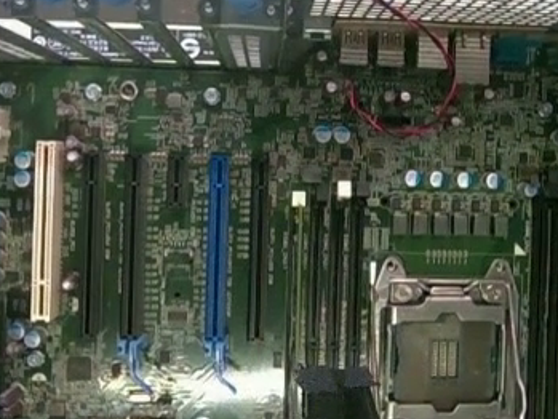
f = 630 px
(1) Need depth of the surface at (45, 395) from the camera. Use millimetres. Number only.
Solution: 327
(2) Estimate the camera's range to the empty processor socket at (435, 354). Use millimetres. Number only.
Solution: 326
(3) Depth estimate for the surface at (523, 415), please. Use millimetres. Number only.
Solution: 328
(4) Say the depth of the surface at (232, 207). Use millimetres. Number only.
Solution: 321
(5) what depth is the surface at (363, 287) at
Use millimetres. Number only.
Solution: 325
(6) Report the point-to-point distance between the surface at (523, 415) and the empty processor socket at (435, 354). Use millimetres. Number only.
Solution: 56
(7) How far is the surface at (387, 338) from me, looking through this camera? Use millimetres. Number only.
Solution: 323
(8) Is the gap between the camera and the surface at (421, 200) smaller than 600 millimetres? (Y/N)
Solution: Y
